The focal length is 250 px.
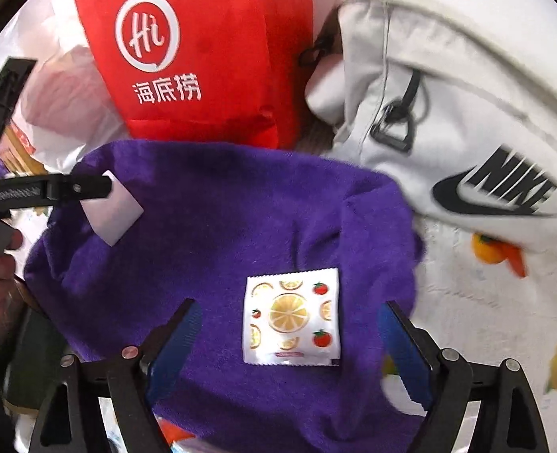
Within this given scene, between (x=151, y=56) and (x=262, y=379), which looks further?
(x=151, y=56)

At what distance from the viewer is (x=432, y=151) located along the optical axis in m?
0.142

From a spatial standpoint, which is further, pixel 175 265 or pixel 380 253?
pixel 175 265

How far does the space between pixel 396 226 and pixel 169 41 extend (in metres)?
0.228

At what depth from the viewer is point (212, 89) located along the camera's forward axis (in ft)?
0.593

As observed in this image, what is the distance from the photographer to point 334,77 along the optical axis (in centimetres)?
17.3

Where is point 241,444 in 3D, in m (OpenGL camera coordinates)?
(-0.024, -0.127, -0.101)

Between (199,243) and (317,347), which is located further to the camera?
(199,243)

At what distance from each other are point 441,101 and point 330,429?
21.1 centimetres

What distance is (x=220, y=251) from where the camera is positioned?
189mm

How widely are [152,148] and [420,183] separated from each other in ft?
0.855

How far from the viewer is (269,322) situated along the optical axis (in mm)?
151

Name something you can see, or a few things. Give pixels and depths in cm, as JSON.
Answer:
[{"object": "white Nike bag", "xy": [465, 124], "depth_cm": 11.8}]

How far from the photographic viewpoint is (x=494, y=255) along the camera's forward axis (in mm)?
166

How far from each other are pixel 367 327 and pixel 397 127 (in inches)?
5.35

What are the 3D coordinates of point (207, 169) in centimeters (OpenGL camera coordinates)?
(-6.8, 5.5, -22.3)

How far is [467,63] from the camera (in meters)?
0.097

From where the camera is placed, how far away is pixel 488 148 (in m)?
0.117
